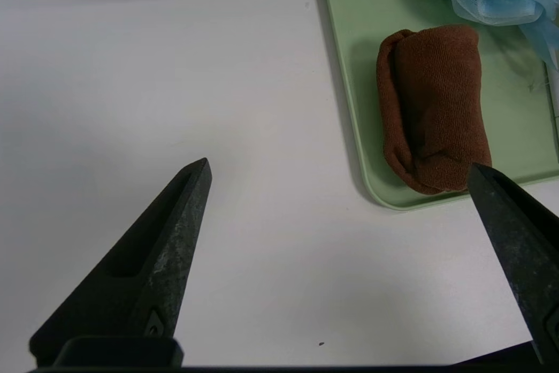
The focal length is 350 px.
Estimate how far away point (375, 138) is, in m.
0.308
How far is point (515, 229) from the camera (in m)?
0.094
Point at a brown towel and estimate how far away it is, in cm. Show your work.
Location: (429, 60)
Endpoints: (424, 30), (441, 191)
Span in pixels = sqrt((441 - 424)**2 + (191 - 30)**2) = 162 px
Real span ~ 12.2 cm
Depth = focal length * real span / span in pixels = 350 * 12.2 / 162 = 26.4 cm
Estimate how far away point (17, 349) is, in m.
0.255
